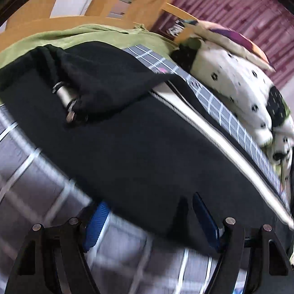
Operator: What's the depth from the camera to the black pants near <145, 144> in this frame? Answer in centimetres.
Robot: It's roughly 13.7 centimetres from the lens.
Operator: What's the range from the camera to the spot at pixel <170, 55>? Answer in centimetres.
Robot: Approximately 49.7 centimetres.
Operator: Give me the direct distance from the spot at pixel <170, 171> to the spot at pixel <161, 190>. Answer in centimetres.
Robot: Estimated: 2.3 centimetres.
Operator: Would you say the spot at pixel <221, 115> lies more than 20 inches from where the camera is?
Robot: No.
